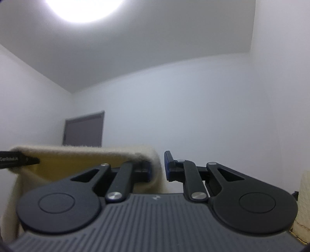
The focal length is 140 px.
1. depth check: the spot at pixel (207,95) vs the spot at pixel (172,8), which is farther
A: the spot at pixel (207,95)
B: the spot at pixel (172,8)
A: the spot at pixel (207,95)
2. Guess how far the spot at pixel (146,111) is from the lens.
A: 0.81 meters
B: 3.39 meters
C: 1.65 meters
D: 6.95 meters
C: 1.65 meters
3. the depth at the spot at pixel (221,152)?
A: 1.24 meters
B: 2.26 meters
A: 1.24 meters
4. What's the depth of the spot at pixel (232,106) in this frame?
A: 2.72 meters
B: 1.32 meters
B: 1.32 meters
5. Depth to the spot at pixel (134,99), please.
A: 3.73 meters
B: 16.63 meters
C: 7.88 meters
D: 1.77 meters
D: 1.77 meters
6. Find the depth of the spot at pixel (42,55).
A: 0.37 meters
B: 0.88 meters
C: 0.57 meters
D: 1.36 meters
D: 1.36 meters
